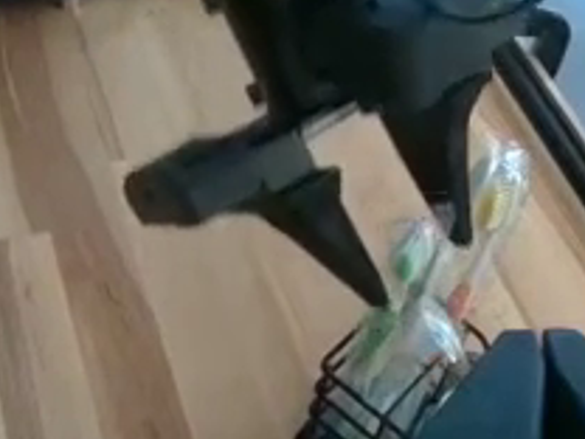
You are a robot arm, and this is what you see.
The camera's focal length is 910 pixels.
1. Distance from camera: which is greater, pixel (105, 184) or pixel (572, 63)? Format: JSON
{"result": "pixel (572, 63)"}
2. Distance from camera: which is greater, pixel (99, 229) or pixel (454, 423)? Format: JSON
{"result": "pixel (99, 229)"}
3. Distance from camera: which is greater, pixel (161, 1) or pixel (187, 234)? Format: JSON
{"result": "pixel (161, 1)"}
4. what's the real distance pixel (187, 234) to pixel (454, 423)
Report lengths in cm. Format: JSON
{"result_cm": 52.3}
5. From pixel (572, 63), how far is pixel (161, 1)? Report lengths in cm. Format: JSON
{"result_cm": 165.5}
